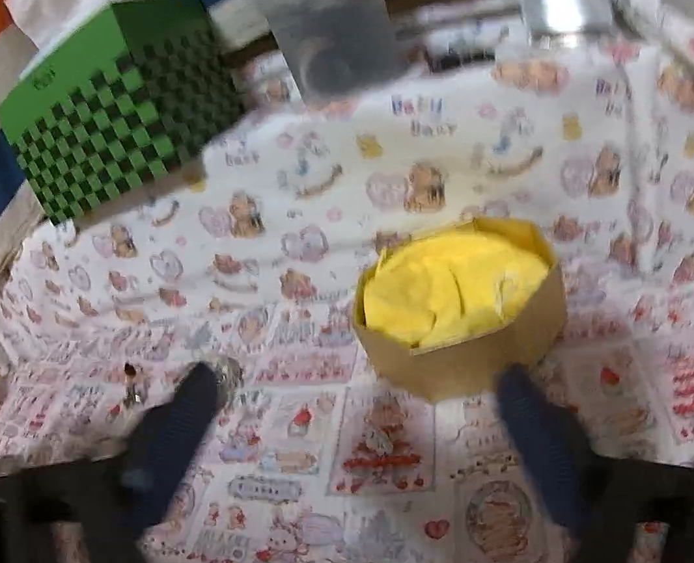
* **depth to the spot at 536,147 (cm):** 21.7
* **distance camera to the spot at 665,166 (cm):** 20.4
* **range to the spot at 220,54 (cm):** 31.0
